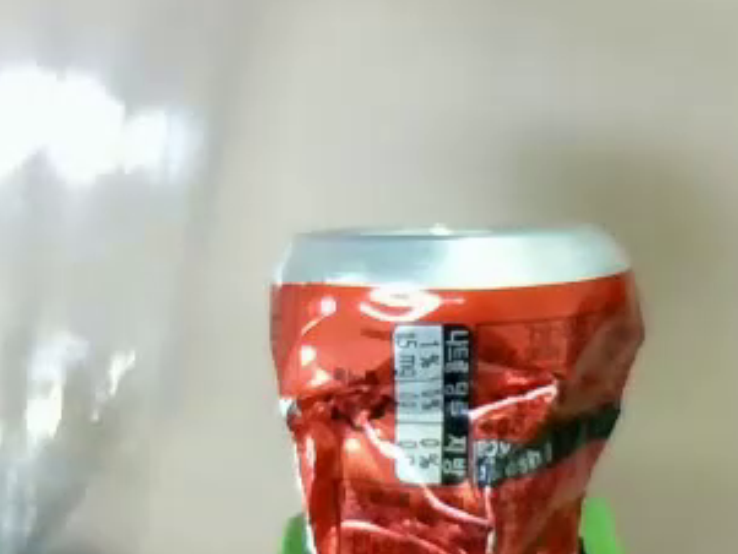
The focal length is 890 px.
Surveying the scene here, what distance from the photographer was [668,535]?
25.3 cm

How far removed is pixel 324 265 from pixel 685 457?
0.573ft

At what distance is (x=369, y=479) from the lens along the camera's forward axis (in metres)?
0.116

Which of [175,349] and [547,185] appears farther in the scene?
[175,349]

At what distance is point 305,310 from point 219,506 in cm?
19.0

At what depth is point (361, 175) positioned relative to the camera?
25.3cm

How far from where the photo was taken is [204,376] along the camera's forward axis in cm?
27.6

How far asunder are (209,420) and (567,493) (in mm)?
180

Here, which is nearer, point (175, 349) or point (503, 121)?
point (503, 121)

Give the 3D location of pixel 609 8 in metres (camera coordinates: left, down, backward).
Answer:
(-0.064, -0.074, -0.229)

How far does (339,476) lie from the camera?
117mm

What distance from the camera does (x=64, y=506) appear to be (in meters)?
0.300

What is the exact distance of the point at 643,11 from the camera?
8.95 inches

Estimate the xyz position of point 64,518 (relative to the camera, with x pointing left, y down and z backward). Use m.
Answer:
(0.111, 0.085, -0.301)

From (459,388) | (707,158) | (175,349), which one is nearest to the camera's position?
(459,388)

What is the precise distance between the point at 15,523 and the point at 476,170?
0.211 metres

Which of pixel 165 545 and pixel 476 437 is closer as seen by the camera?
pixel 476 437

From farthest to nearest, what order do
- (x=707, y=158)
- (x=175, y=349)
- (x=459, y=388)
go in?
(x=175, y=349) → (x=707, y=158) → (x=459, y=388)

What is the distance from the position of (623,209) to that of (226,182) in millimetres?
115

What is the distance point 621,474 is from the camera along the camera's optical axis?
0.253 metres

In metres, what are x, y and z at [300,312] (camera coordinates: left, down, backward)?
(0.009, 0.005, -0.115)

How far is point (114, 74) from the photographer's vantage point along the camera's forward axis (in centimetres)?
26.3

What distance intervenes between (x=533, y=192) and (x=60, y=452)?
18.3 cm
